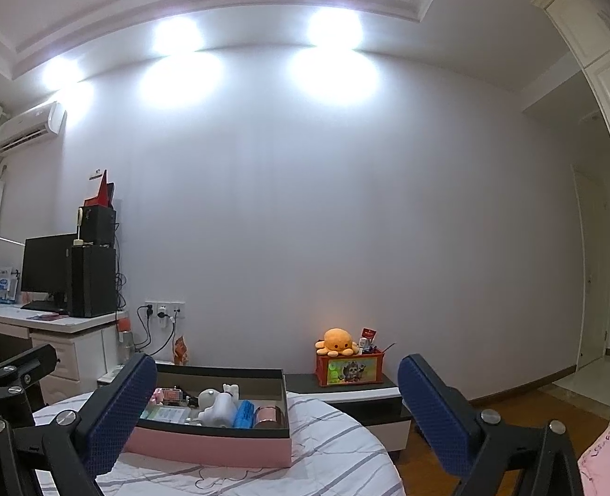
Between the surface at <456, 261> and the surface at <215, 293>, the distance is 4.8 feet.
The distance between the camera and the surface at <357, 335> comes out to 5.1 feet.
Along the camera's viewing axis, the surface at <288, 99> is 5.4 feet out.
The distance between the camera and the surface at <429, 103> comes out to 5.8 feet.
The z-distance from the camera to the surface at <456, 261> is 5.5 feet.
The distance between the camera and the surface at <445, 195> comes out to 5.6 feet.
Measured point to point, the surface at <322, 100> and the surface at <357, 335> are 4.7 feet apart.
Taking depth into account, the surface at <429, 103> and the surface at <288, 99> are 3.3 feet apart.
